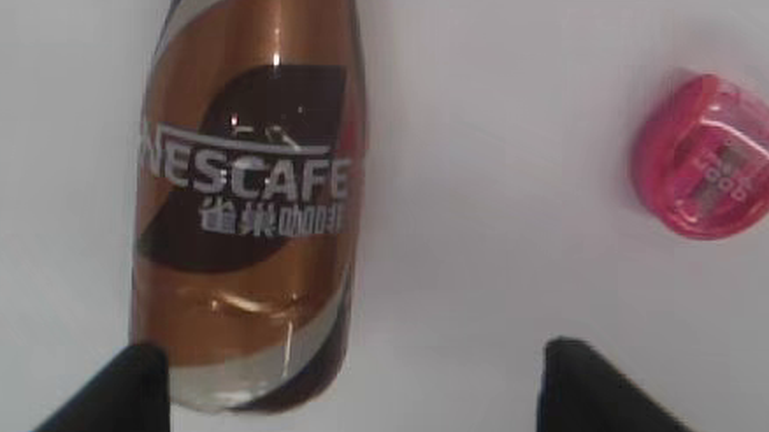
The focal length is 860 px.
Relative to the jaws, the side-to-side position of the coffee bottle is 0.8in to the left.
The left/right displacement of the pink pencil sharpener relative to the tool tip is 3.8in to the right.
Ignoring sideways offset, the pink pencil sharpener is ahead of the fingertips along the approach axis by 4.5in.
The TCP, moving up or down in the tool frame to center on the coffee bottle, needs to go 0.7in up.
